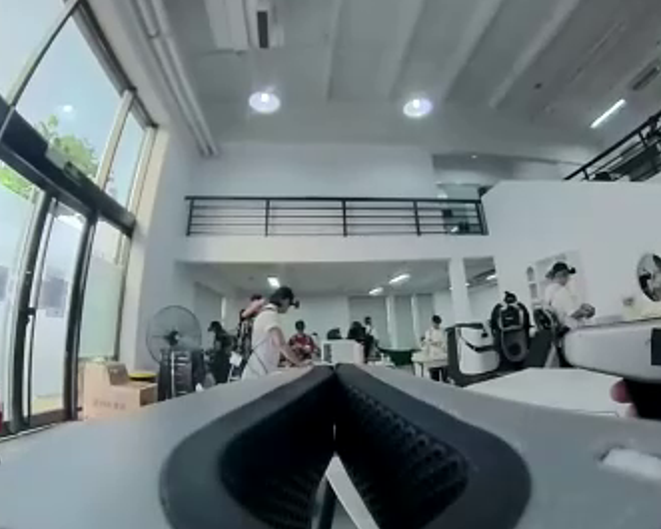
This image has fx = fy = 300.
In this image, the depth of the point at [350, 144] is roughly 5693 millimetres.
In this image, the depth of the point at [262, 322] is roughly 2816 millimetres.
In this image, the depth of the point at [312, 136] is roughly 5487 millimetres.
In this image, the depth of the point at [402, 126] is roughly 5585 millimetres.
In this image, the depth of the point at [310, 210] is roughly 5285 millimetres.
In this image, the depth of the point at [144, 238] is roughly 3775 millimetres.
